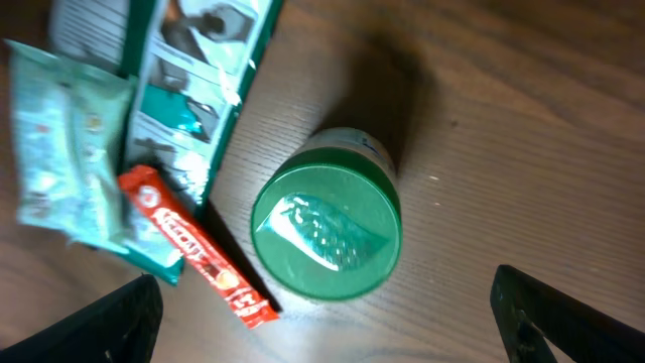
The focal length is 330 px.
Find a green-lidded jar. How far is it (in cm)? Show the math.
Position in the image: (326, 216)
Endpoints: (252, 214), (399, 214)
Size in the image = 399 − 252 = 147 px
Real size ≈ 6.2 cm
Depth = focal length × real size ÷ size in the image = 330 × 6.2 ÷ 147 = 13.9 cm
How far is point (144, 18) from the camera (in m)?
0.192
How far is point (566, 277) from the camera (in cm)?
21.1
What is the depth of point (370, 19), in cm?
18.4
